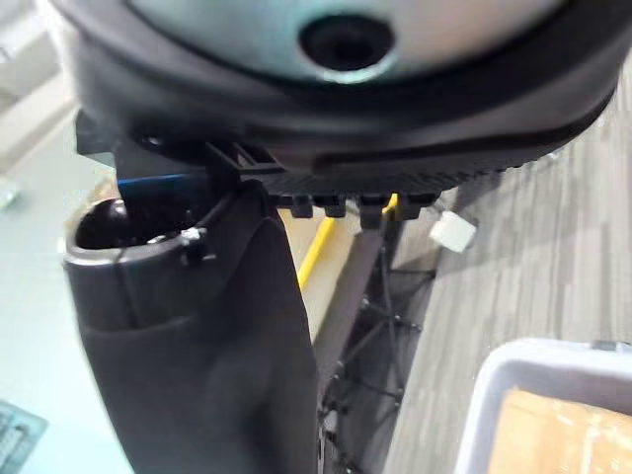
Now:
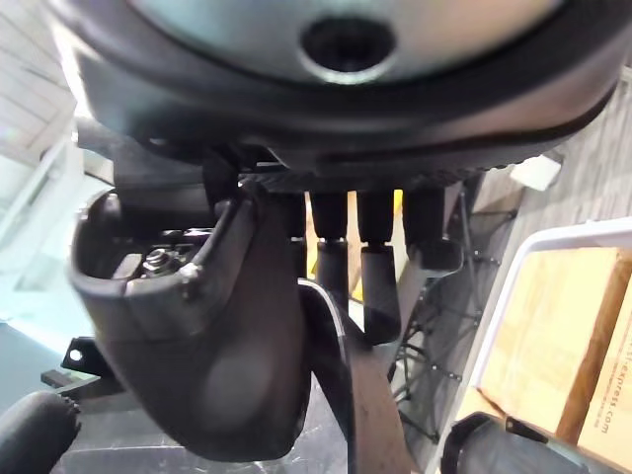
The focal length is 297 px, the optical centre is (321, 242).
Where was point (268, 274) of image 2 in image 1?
moved
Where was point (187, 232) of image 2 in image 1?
moved
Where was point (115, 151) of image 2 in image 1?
moved
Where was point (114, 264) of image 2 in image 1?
moved
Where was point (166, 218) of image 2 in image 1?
moved
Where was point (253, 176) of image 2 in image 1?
on the gripper
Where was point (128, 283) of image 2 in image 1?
moved
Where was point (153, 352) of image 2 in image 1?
on the gripper
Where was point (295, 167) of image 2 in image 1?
on the gripper
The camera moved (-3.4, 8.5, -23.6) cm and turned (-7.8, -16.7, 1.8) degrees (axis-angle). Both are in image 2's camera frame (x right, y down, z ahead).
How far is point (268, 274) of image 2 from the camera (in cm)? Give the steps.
Same point in image 1: it moved, so can't triangulate
Depth ≈ 6.8 cm
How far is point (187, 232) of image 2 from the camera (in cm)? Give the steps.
Same point in image 1: it moved, so can't triangulate
Depth ≈ 6.4 cm
